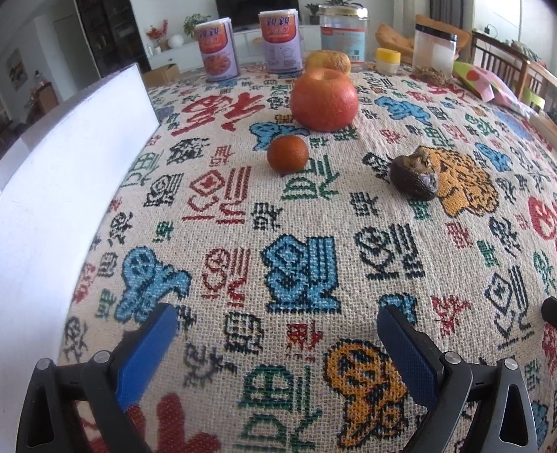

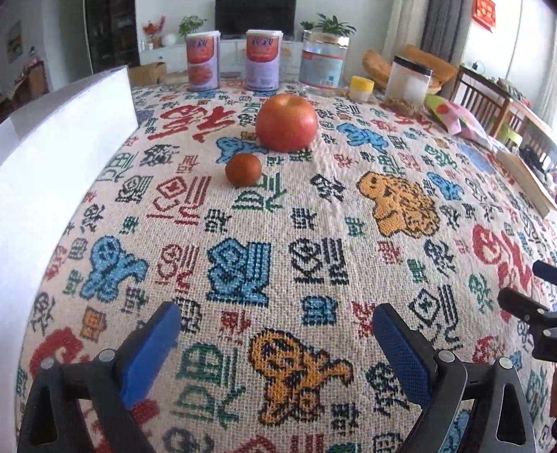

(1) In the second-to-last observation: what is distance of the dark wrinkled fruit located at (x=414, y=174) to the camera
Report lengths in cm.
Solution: 14.7 cm
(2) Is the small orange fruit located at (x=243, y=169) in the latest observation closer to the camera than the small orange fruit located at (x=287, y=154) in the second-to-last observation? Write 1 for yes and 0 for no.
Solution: 0
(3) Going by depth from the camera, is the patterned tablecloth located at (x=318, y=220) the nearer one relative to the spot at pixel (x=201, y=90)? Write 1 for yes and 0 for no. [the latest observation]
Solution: 1
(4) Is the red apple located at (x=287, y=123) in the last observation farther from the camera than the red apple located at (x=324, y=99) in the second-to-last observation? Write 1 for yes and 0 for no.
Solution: 1
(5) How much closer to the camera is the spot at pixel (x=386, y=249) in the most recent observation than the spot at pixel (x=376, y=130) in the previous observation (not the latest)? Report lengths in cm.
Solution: 4.3 cm
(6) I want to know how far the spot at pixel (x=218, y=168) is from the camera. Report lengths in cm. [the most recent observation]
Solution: 23.5 cm
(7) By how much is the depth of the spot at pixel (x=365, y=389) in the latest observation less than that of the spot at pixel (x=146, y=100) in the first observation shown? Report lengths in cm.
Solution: 13.8 cm
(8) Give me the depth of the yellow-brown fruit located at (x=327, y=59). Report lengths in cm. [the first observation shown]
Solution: 28.0 cm
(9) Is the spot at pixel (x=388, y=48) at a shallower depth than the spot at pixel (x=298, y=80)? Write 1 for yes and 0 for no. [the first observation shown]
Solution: 0
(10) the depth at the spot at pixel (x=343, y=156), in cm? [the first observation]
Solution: 20.0 cm
